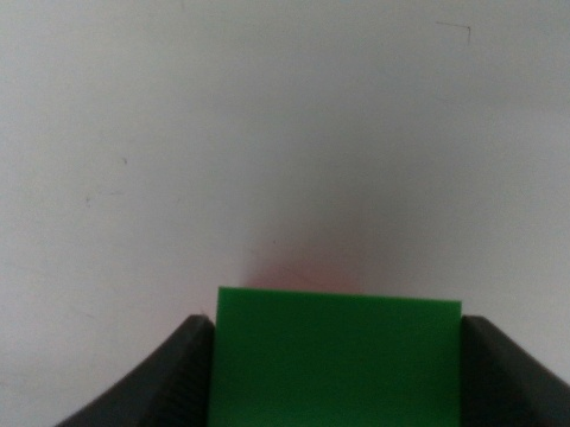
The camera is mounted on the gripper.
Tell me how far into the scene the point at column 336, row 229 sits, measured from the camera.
about 206 millimeters
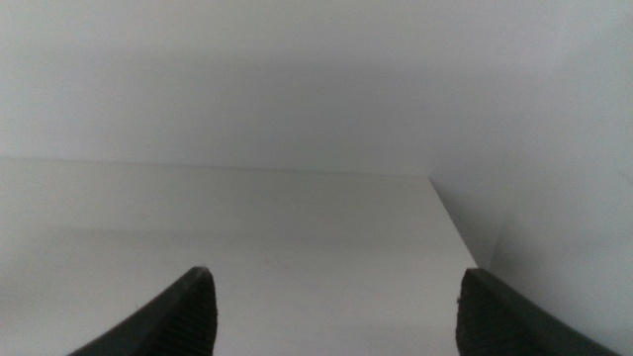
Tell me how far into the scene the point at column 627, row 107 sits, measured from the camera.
about 480 millimeters
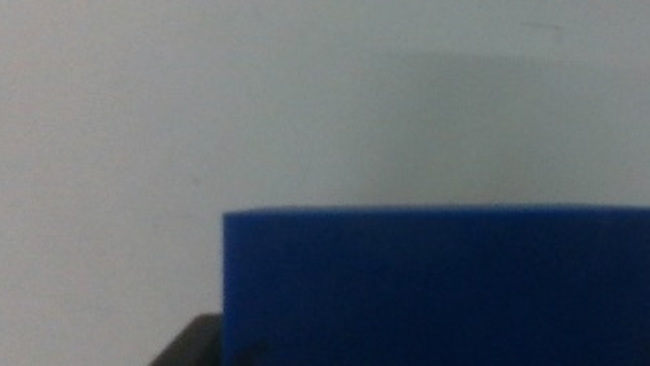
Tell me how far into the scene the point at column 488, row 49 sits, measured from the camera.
about 340 millimeters
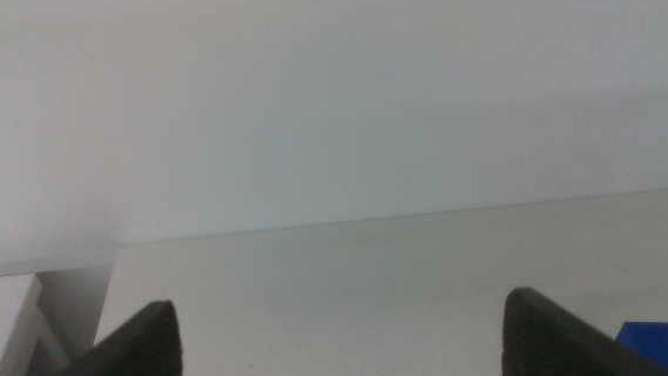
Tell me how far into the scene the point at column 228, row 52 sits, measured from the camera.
about 582 millimeters
